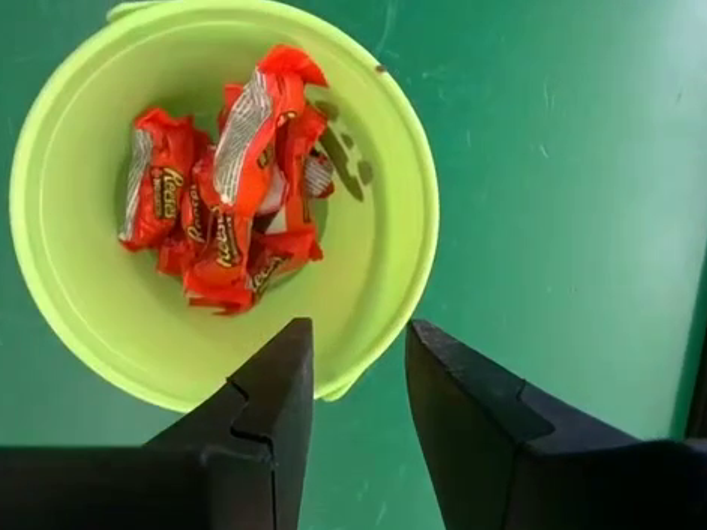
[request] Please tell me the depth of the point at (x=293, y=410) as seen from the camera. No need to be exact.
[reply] around 7 centimetres
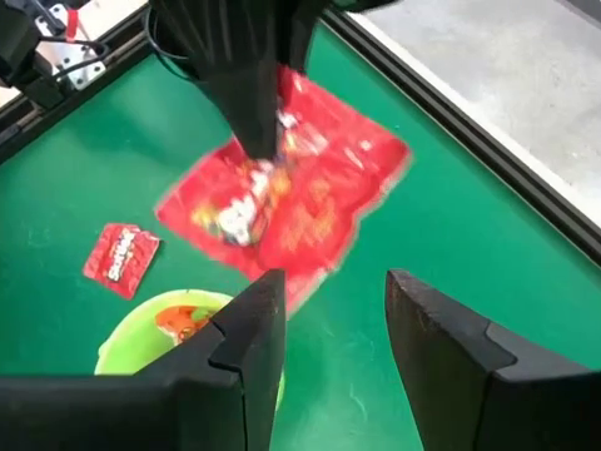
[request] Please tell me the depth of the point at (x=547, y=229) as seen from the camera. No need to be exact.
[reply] around 40 centimetres
